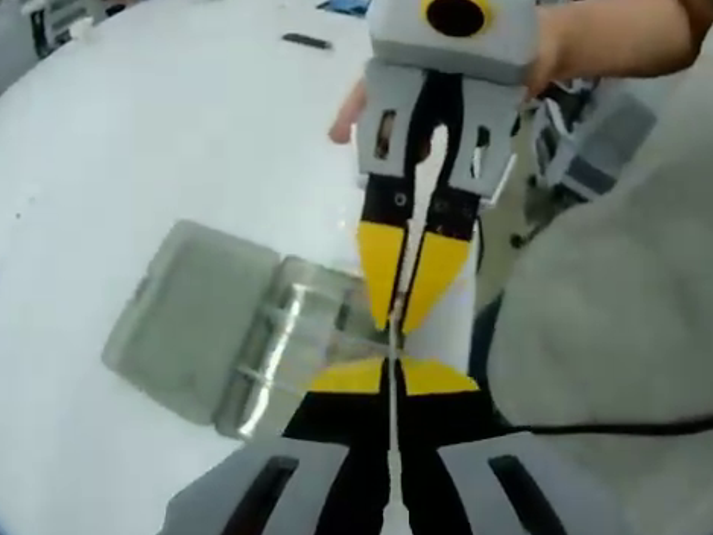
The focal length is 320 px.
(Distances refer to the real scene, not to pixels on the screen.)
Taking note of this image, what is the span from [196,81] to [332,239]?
396 millimetres

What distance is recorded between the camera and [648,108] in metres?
0.611

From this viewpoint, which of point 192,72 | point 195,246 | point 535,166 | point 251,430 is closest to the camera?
point 251,430

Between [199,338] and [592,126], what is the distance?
4.166 ft

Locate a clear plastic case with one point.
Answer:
(228, 329)

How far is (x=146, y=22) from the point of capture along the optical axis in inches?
22.28

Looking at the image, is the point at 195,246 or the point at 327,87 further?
the point at 327,87

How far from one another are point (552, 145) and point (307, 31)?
1.044 metres

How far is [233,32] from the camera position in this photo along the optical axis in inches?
22.19

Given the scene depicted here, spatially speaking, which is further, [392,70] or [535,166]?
[535,166]

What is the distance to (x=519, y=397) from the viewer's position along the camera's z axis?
0.735 feet

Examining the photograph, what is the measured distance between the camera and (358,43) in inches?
24.33

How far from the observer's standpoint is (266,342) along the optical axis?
276 millimetres

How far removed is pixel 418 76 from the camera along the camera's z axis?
5.24 inches

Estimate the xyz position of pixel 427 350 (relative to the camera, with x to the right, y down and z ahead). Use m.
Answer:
(0.068, 0.083, 0.306)

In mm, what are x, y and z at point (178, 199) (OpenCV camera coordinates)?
(-211, -71, 332)

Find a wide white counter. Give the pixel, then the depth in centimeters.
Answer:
(114, 157), 34.0 centimeters

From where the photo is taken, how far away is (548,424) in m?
0.181

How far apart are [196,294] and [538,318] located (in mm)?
297
